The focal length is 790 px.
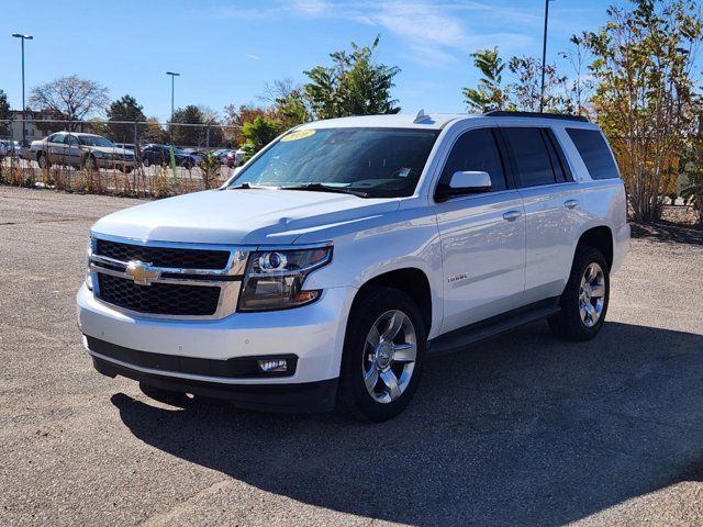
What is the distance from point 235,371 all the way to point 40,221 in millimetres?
12512

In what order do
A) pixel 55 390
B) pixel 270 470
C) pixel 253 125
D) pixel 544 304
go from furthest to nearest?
pixel 253 125
pixel 544 304
pixel 55 390
pixel 270 470

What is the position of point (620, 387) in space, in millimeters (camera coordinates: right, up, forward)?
(1948, -896, 5734)

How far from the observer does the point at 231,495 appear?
383 cm

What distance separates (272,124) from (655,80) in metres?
9.00

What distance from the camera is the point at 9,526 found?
3502mm

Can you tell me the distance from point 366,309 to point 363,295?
0.40ft

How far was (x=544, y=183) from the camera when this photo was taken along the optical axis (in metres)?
6.50

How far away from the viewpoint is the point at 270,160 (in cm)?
623

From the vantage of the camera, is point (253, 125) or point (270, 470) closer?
point (270, 470)

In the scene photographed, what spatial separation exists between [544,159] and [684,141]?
10302 mm

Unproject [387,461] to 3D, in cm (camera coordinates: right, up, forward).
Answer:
(19, -107, 428)

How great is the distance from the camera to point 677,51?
15227 millimetres

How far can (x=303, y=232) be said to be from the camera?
14.3 ft

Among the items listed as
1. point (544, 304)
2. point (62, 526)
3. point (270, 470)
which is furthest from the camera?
point (544, 304)

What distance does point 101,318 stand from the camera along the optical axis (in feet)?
15.2

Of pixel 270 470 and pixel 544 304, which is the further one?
pixel 544 304

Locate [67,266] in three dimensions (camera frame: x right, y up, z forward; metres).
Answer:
(-3.67, -0.04, 10.21)

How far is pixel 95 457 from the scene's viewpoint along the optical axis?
425 cm

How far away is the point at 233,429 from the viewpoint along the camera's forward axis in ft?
15.5

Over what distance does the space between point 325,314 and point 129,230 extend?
129 centimetres

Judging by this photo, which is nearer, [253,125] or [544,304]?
[544,304]

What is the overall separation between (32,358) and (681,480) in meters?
4.63
